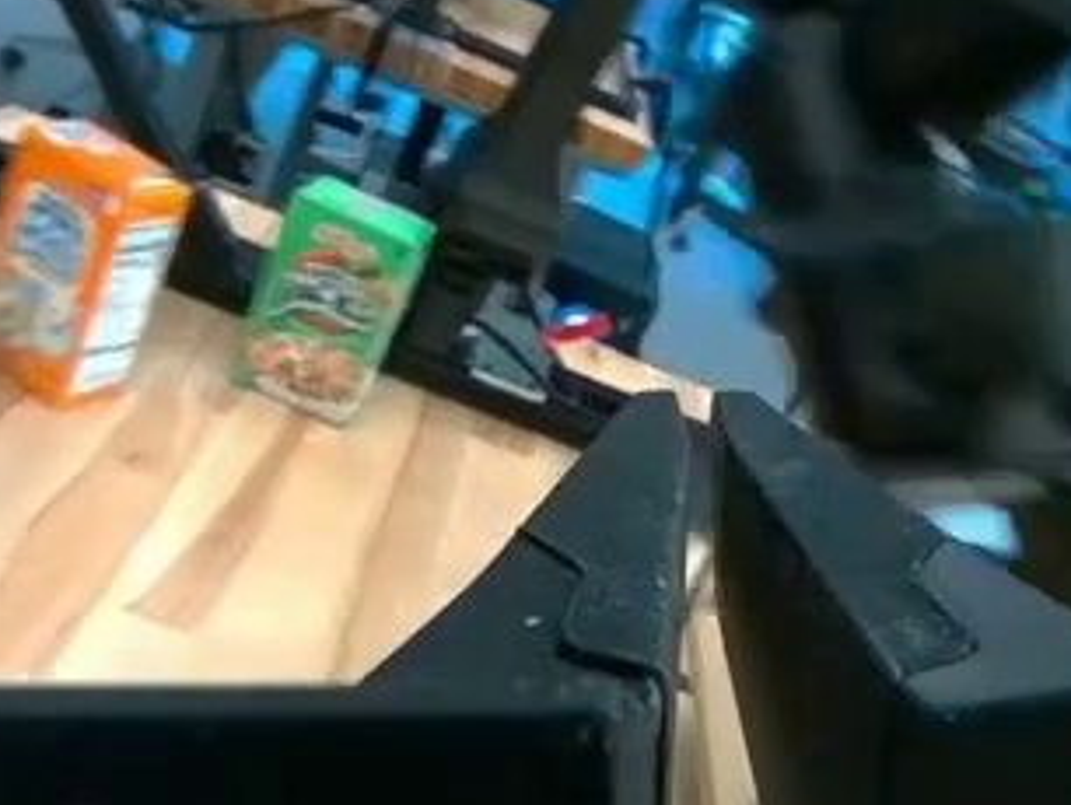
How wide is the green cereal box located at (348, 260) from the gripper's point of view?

about 77 mm

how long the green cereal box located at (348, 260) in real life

about 126 mm

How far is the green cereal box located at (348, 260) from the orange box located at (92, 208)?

about 135 mm

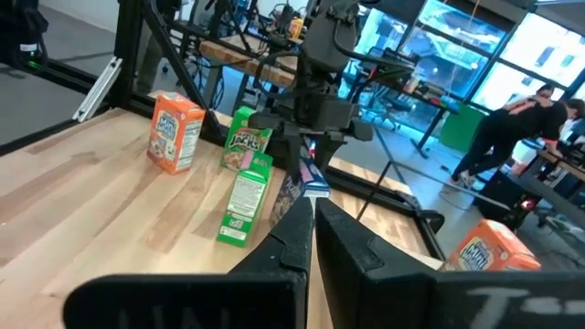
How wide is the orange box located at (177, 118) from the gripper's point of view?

about 82 mm

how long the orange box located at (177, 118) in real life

about 132 mm

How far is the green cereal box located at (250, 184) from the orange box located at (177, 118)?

about 195 mm

